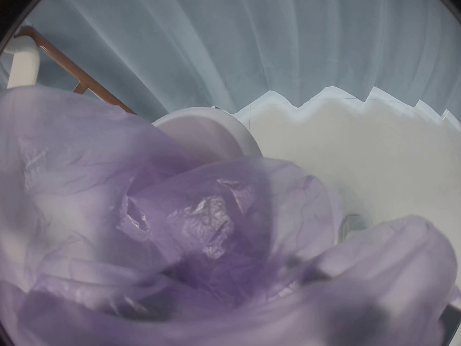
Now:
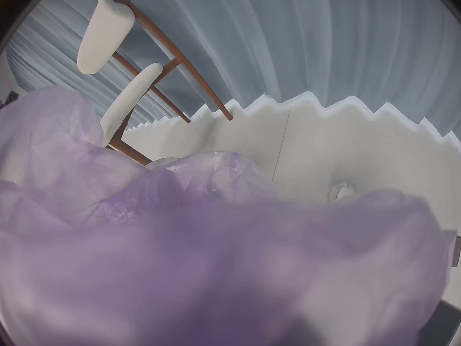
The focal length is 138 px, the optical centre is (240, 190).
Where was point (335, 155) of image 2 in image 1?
[330, 174]
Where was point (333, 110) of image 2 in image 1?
[309, 109]
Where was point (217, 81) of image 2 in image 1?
[149, 103]
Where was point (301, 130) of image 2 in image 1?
[271, 145]
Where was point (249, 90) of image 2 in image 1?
[189, 103]
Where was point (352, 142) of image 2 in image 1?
[348, 148]
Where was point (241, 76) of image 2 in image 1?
[173, 87]
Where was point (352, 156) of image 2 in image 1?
[354, 170]
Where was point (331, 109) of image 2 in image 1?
[306, 109]
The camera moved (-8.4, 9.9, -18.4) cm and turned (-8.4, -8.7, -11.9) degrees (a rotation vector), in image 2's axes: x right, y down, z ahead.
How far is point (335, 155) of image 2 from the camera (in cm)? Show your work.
Match in image 1: (330, 174)
Lens distortion: too large to triangulate
Depth ≈ 43.1 cm
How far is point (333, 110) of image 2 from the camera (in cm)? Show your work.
Match in image 1: (309, 109)
Lens distortion: too large to triangulate
Depth ≈ 46.6 cm
